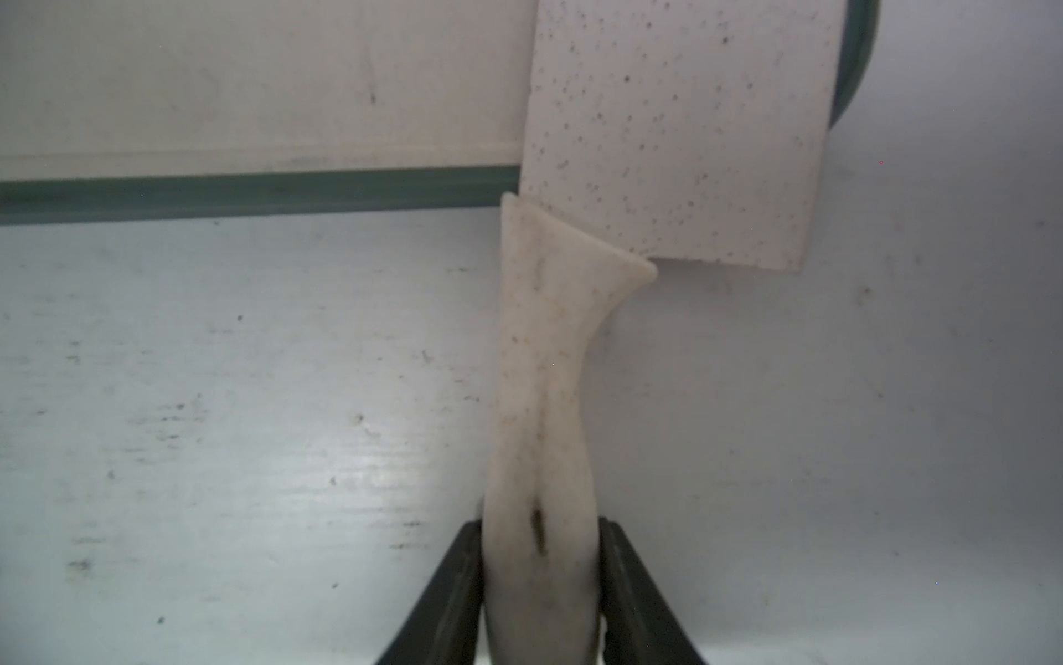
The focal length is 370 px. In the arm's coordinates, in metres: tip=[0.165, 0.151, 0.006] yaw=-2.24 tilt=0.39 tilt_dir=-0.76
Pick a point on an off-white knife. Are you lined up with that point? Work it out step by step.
Off-white knife: at (681, 100)
Spot straight below the gripper: (532, 544)
Offset right in the picture ≈ 0.031 m
Offset up in the picture ≈ 0.099 m
Picture right, in the arm's axes = (cos(yaw), sin(yaw)) = (cos(-2.24), sin(-2.24)) = (-0.620, -0.784)
Picture up, in the arm's axes = (-sin(yaw), cos(yaw)) = (0.784, -0.620)
Move = offset right × picture right + offset up × picture up = 0.031 × (-0.620, -0.784) + 0.099 × (0.784, -0.620) = (0.058, -0.086) m
New position = tip + move = (0.165, 0.151) + (0.058, -0.086) = (0.223, 0.065) m
Distance to move = √(0.058² + (-0.086)²) = 0.104 m
Lined up (within 0.02 m)? 0.104 ≥ 0.02, so no
